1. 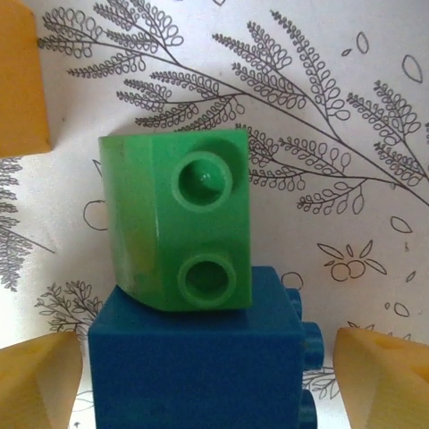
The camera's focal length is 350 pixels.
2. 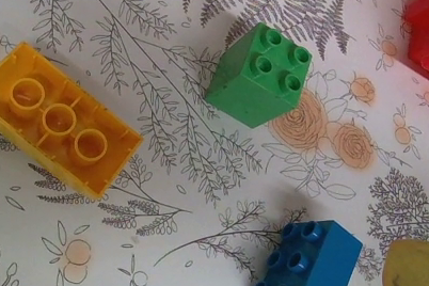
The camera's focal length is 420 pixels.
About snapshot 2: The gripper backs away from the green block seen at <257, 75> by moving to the left.
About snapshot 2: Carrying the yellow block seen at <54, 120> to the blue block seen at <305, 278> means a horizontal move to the right in the frame.
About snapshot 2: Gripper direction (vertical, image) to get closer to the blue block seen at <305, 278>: down.
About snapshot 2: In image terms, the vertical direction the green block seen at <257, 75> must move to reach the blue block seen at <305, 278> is down.
